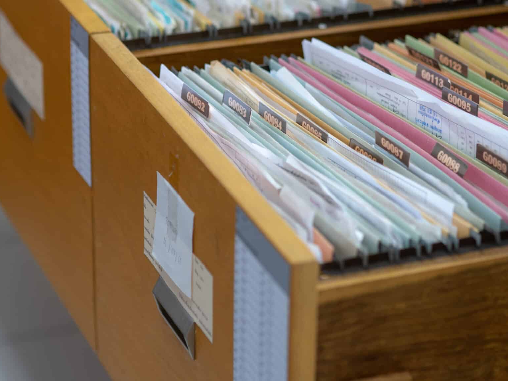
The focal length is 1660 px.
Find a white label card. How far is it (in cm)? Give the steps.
Location: (198, 278)
Endpoints: (145, 192), (211, 339)
Apparent size = √((211 - 145)² + (339 - 192)²) = 161 px
Actual size ≈ 14.0 cm
Distance = focal length · actual size / apparent size = 1660 · 14.0 / 161 = 144.3 cm
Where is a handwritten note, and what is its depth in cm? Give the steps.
Location: (173, 235)
Endpoints: (163, 176), (182, 293)
Apparent size = √((182 - 163)² + (293 - 176)²) = 119 px
Actual size ≈ 10.4 cm
Distance = focal length · actual size / apparent size = 1660 · 10.4 / 119 = 145.1 cm
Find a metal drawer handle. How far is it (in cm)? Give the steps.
Location: (175, 316)
Endpoints: (156, 281), (194, 358)
Apparent size = √((194 - 156)² + (358 - 281)²) = 86 px
Actual size ≈ 7.7 cm
Distance = focal length · actual size / apparent size = 1660 · 7.7 / 86 = 148.6 cm
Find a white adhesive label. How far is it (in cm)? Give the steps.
Location: (81, 100)
Endpoints: (74, 19), (89, 185)
Apparent size = √((89 - 74)² + (185 - 19)²) = 167 px
Actual size ≈ 17.0 cm
Distance = focal length · actual size / apparent size = 1660 · 17.0 / 167 = 169.0 cm
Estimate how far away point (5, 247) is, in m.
2.382
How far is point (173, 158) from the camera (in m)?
1.440
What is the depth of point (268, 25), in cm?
175.0
